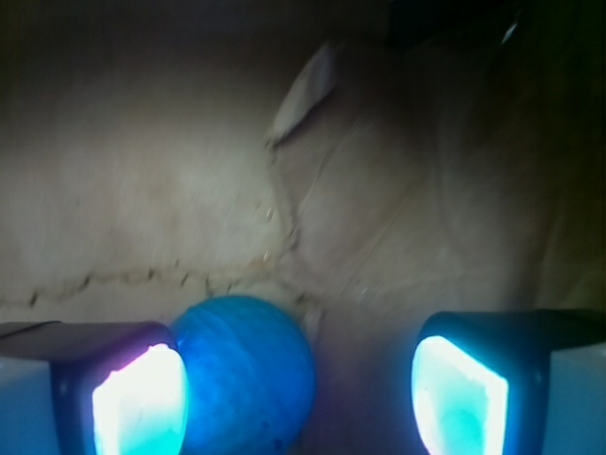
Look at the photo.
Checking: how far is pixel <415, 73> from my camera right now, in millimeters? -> 98 millimeters
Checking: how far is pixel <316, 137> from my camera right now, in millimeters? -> 92 millimeters
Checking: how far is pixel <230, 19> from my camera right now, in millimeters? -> 95 millimeters
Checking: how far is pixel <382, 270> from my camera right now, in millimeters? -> 100 millimeters
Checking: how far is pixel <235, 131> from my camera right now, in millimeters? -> 98 millimeters
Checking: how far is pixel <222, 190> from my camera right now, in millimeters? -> 97 millimeters
